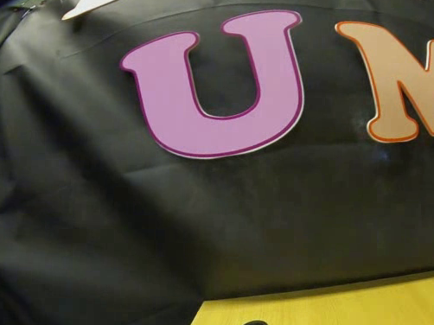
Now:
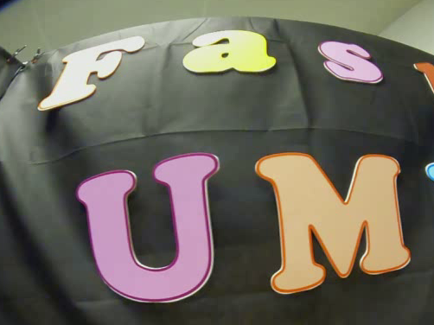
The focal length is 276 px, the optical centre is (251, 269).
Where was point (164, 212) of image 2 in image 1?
[238, 61]
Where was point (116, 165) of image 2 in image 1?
[170, 32]
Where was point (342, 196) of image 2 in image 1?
[422, 64]
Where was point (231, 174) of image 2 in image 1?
[308, 33]
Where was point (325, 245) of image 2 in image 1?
[415, 102]
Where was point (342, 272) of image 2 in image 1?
[433, 131]
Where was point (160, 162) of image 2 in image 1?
[229, 20]
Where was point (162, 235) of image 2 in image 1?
[237, 83]
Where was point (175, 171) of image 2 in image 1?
[249, 25]
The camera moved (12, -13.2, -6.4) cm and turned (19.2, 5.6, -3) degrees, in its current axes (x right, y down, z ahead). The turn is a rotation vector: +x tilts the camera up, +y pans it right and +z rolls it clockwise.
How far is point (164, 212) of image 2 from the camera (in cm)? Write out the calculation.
In image 1: (238, 61)
Lens distortion: too large to triangulate
Depth ≈ 50.3 cm
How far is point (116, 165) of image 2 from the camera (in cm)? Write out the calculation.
In image 1: (170, 32)
Lens distortion: too large to triangulate
Depth ≈ 48.2 cm
